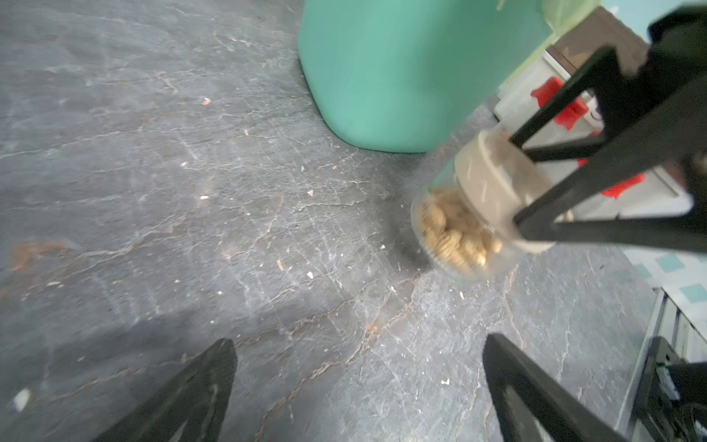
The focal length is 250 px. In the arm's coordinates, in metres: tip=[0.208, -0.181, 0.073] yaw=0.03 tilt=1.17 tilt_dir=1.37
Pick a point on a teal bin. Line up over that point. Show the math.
Teal bin: pixel (403, 63)
Where the gripper would land: (305, 372)
Gap right in the picture ~ 0.023 m
Gap up in the picture ~ 0.183 m
Picture right, in the arm's axes = (cos(yaw), sin(yaw)) = (cos(0.03), sin(0.03)) = (1.000, 0.030)
Picture up, in the arm's axes = (-sin(yaw), cos(yaw)) = (-0.030, 1.000)
Move = gap right * picture right + gap up * picture up = 0.023 * (1.000, 0.030) + 0.183 * (-0.030, 1.000) = (0.018, 0.184) m
New position = tip + move = (0.208, -0.181) + (0.018, 0.184) = (0.226, 0.003) m
Distance to move = sqrt(0.018**2 + 0.184**2) = 0.185 m
Lined up before moving (within 0.02 m)? 0.185 >= 0.02, so no
